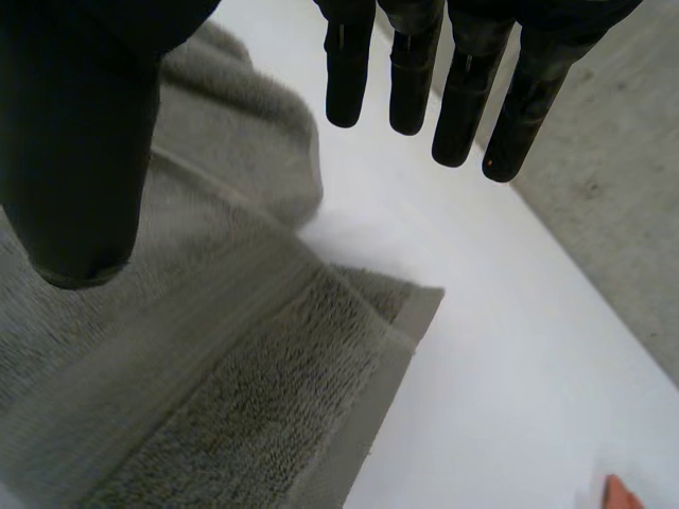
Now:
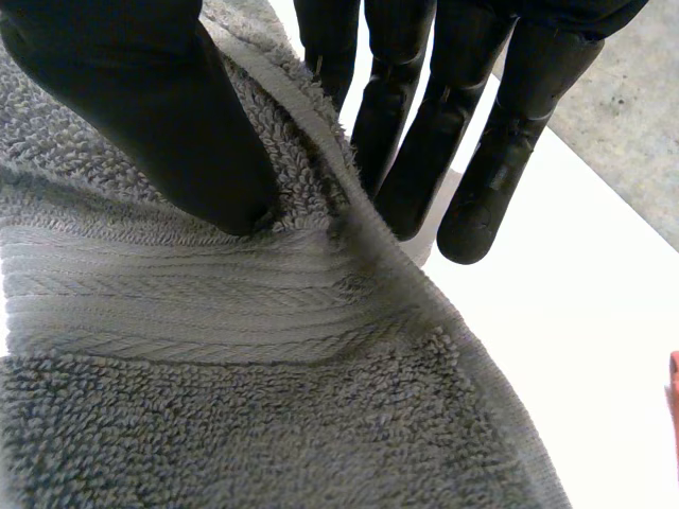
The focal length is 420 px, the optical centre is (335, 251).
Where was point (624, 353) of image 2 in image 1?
[553, 480]
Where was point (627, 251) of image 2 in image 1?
[582, 348]
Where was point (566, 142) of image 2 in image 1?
[539, 218]
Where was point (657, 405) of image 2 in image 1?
out of view
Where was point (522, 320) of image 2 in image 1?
[441, 447]
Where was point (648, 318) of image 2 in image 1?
[590, 431]
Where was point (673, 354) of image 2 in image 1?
[609, 477]
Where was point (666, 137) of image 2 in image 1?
[636, 228]
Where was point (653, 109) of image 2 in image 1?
[624, 199]
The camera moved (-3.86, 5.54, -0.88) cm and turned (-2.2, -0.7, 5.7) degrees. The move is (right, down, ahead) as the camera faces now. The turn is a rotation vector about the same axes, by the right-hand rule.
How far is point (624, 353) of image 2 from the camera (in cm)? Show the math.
Same point in image 1: (553, 480)
Lens distortion: small
Without the rotation = (553, 480) rotated by (2.2, 0.7, -5.7) degrees = (576, 438)
Disparity in y = 438 - 353 = 85 px
Pixels from centre = 438 - 251 = 187 px
Depth = (focal length * move down - pixels from centre * move ahead) / disparity = (420 * 5.54 - 187 * (-0.88)) / 85 = (2326.8 - (-164.56)) / 85 = 2491.36 / 85 = 29.3 cm
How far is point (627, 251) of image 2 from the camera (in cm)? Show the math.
Same point in image 1: (582, 348)
Lens distortion: small
Without the rotation = (582, 348) rotated by (2.2, 0.7, -5.7) degrees = (595, 307)
Disparity in y = 307 - 251 = 56 px
Pixels from centre = 307 - 251 = 56 px
Depth = (focal length * move down - pixels from centre * move ahead) / disparity = (420 * 5.54 - 56 * (-0.88)) / 56 = (2326.8 - (-49.28)) / 56 = 2376.08 / 56 = 42.4 cm
